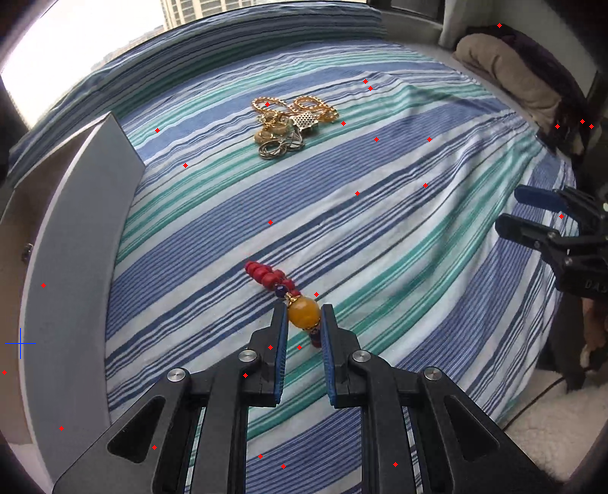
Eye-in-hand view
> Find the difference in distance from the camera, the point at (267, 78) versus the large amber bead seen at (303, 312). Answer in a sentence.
Behind the large amber bead seen at (303, 312), at a greater camera distance, sits the point at (267, 78), by 22.1 cm.
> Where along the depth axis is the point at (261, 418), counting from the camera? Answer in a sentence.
The z-distance from the camera to the point at (261, 418) is 13.6 cm.
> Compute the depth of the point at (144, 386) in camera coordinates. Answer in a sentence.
Along the camera's viewing axis, the point at (144, 386) is 14.1 cm out.
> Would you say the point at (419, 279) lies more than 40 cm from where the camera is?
no
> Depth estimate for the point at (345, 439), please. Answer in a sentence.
Relative to the camera, the point at (345, 439) sits at a depth of 12.7 cm.
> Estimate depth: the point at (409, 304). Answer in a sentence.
Looking through the camera, the point at (409, 304) is about 16.9 cm away.
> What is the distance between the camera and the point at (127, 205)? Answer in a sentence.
Relative to the camera, the point at (127, 205) sits at a depth of 21.8 cm.
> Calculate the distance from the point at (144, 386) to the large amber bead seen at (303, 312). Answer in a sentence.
Going straight from the point at (144, 386) to the large amber bead seen at (303, 312) covers 15.9 cm.
